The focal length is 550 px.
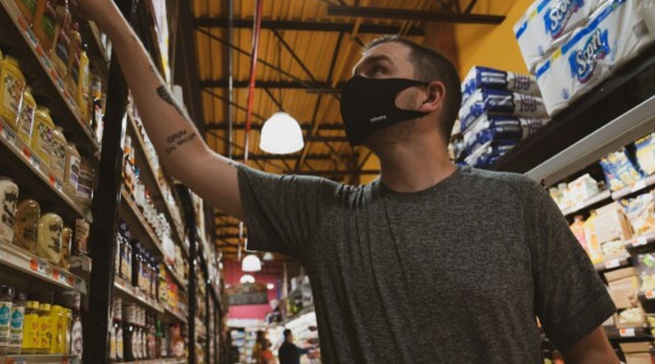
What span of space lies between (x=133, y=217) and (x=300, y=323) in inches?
551

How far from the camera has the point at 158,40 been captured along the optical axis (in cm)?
308

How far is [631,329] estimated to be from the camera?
10.9ft

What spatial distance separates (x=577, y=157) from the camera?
3202 mm

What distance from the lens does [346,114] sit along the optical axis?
1.55 metres

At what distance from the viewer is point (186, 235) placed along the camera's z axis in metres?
6.19

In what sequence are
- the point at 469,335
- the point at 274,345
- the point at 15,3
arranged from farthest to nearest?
the point at 274,345 → the point at 15,3 → the point at 469,335

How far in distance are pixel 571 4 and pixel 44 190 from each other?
281 centimetres

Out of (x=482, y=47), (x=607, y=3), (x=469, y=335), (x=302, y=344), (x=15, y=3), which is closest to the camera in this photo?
(x=469, y=335)

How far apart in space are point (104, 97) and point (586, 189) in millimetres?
3167

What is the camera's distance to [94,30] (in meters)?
2.16

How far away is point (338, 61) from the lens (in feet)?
32.2

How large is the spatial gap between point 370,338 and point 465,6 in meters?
7.57

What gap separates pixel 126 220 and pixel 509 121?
284 cm

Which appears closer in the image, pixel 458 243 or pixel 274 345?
pixel 458 243

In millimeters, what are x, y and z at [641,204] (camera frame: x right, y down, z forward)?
(1923, 141, 3340)

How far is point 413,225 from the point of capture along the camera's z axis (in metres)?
1.35

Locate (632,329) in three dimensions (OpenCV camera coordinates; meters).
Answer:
(1.86, 0.90, 3.33)

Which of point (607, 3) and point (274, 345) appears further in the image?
point (274, 345)

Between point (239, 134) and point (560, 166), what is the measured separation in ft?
34.9

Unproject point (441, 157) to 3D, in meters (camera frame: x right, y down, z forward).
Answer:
(0.32, -0.07, 1.51)

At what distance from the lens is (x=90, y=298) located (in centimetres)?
190

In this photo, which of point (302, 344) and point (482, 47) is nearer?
point (482, 47)
